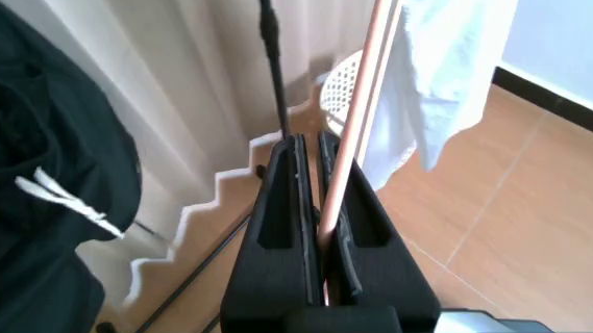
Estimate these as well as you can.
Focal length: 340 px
Q: Work out how far the surface at (468, 301) is from the camera's viewpoint. In inches, please. Number only.
A: 44.1
Q: I'd like to know the distance between the surface at (450, 250) and the surface at (167, 88). In inches, please. Number only.
A: 41.5
Q: From where the camera stands, is the surface at (205, 49) or the surface at (490, 226) closer?
A: surface at (205, 49)
Q: Which sits further from the lens, the surface at (167, 88) or the surface at (450, 250)?
A: surface at (450, 250)
Q: Less than 20 inches between the lens and the surface at (151, 262)? True or false?
A: false
Q: the depth at the surface at (131, 300) (inches)? Number only.
A: 46.6
Q: How far is it from the surface at (131, 300) over to the surface at (490, 226) (inches)? Number only.
A: 50.9
